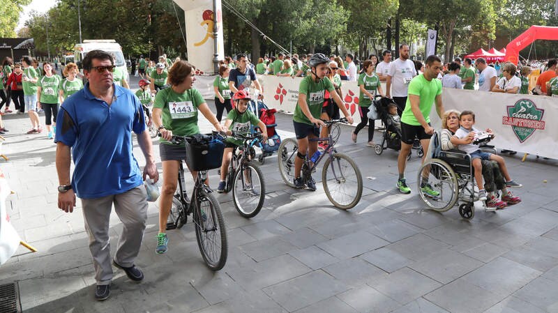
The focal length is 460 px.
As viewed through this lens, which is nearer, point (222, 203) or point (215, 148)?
point (215, 148)

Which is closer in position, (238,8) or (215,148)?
(215,148)

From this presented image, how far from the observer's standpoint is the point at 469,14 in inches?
1478

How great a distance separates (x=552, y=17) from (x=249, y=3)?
153 feet

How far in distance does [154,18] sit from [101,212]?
40.8m

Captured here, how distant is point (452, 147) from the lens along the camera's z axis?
5.37m

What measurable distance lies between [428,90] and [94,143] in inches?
169

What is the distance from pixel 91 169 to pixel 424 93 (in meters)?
4.26

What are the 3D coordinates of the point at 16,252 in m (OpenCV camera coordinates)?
(-2.60, 0.95, 4.60)

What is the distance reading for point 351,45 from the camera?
6244cm

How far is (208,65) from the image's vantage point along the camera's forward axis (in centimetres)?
2000

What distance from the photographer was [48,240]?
4930 millimetres

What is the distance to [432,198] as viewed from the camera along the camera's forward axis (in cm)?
570

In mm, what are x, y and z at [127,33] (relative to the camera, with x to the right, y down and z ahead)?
(-14270, -11601, 43844)

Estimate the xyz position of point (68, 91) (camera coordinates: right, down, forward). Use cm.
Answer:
(-428, -132, 945)

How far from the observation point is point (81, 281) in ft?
13.0

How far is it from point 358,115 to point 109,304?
9417 millimetres

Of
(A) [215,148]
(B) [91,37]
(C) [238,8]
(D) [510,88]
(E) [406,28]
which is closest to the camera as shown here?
(A) [215,148]

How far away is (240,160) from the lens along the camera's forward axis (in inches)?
219

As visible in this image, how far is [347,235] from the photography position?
4.91 m

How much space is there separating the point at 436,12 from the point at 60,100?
34248 mm

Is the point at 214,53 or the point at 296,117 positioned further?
the point at 214,53

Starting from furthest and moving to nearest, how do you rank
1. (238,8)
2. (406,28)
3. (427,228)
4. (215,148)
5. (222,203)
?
(406,28) → (238,8) → (222,203) → (427,228) → (215,148)
